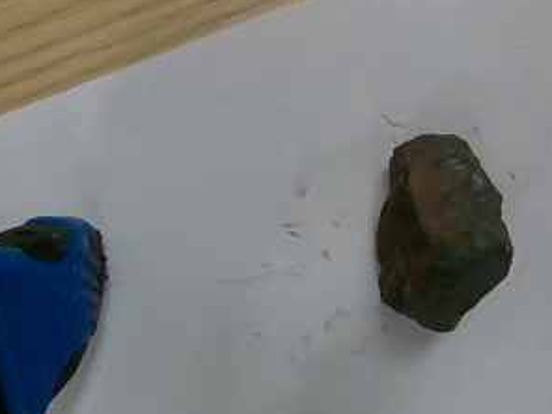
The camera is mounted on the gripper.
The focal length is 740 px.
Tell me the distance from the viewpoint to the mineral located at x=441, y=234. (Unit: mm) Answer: Estimated at 101 millimeters.
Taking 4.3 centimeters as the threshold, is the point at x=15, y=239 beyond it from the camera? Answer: yes
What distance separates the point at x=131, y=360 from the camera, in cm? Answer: Close to 12.0 centimeters.
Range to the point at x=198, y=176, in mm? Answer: Looks like 118 millimeters.
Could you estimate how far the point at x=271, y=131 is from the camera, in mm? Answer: Roughly 117 millimeters from the viewpoint.
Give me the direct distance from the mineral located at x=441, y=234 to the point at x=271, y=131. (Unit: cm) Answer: Close to 3.2 centimeters.
